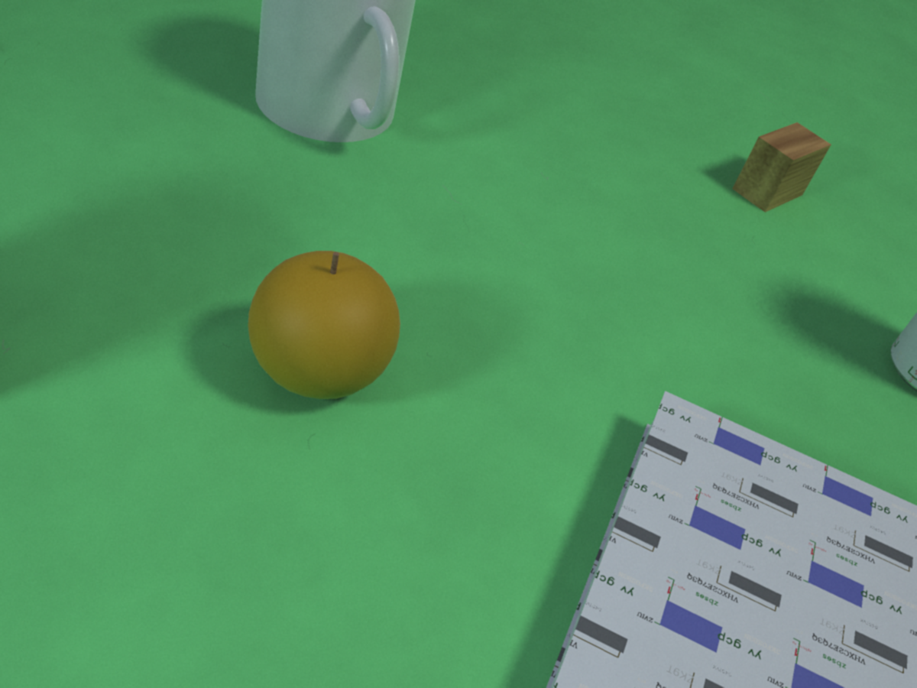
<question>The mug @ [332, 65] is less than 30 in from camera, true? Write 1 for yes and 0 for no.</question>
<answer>1</answer>
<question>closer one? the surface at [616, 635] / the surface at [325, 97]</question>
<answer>The surface at [616, 635].</answer>
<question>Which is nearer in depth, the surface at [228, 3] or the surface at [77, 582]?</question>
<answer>The surface at [77, 582].</answer>
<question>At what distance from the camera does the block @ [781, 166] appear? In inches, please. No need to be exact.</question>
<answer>23 in.</answer>
